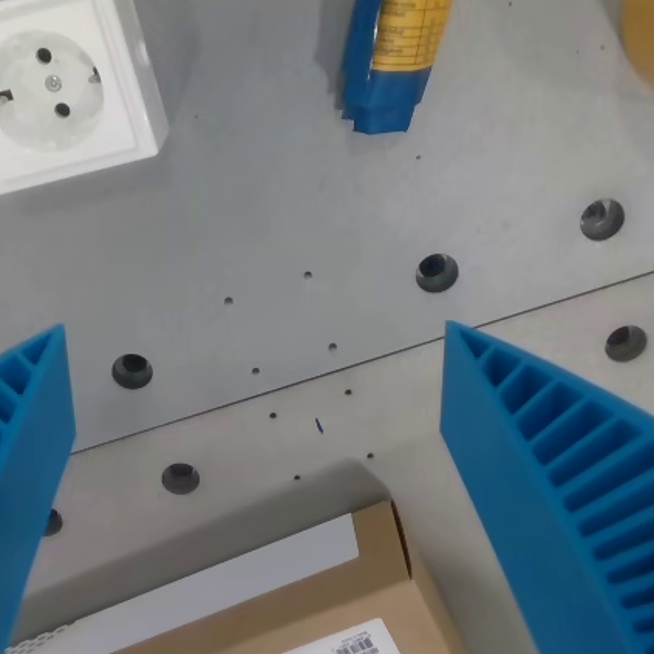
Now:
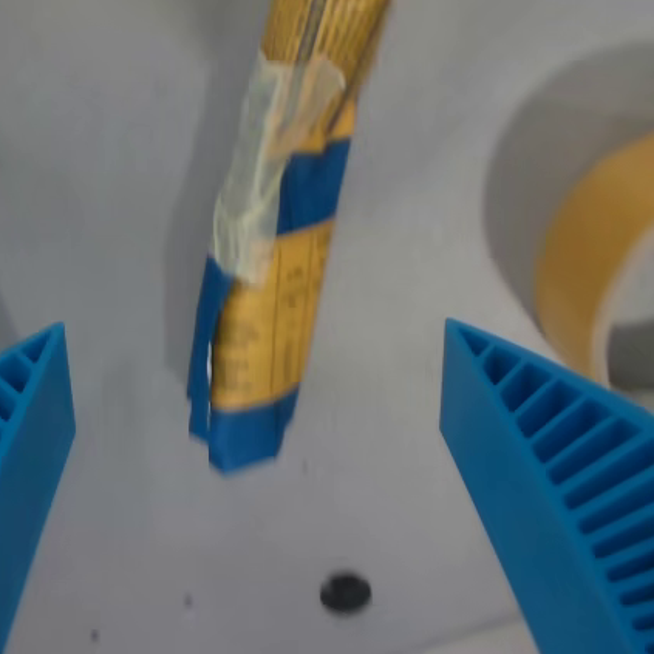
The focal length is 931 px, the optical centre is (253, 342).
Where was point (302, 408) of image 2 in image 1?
[422, 103]
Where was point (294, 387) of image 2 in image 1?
[427, 71]
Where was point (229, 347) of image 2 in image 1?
[391, 14]
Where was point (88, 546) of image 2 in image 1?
[233, 221]
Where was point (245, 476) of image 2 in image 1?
[368, 164]
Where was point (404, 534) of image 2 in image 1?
[490, 222]
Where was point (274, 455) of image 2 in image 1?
[404, 131]
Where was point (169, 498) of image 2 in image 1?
[304, 180]
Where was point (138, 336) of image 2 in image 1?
[297, 29]
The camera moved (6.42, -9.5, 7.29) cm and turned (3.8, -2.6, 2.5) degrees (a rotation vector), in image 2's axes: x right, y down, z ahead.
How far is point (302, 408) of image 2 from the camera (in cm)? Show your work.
Match in image 1: (422, 103)
Lens distortion: small
Corrected for the turn = (422, 103) rotated by (-3.8, 2.6, -2.5) degrees = (454, 158)
Parallax in y = 158 - 408 = -250 px
Pixels from centre = 158 - 342 = -184 px
Depth = (focal length * move down - pixels from centre * move ahead) / parallax = (931 * (-9.5) - (-184) * 7.29) / (-250) = (-8844.5 - (-1341.36)) / (-250) = -7503.14 / (-250) = 30.0 cm
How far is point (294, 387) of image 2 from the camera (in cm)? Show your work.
Match in image 1: (427, 71)
Lens distortion: small
Corrected for the turn = (427, 71) rotated by (-3.8, 2.6, -2.5) degrees = (457, 127)
Parallax in y = 127 - 387 = -260 px
Pixels from centre = 127 - 342 = -215 px
Depth = (focal length * move down - pixels from centre * move ahead) / parallax = (931 * (-9.5) - (-215) * 7.29) / (-260) = (-8844.5 - (-1567.35)) / (-260) = -7277.15 / (-260) = 28.0 cm
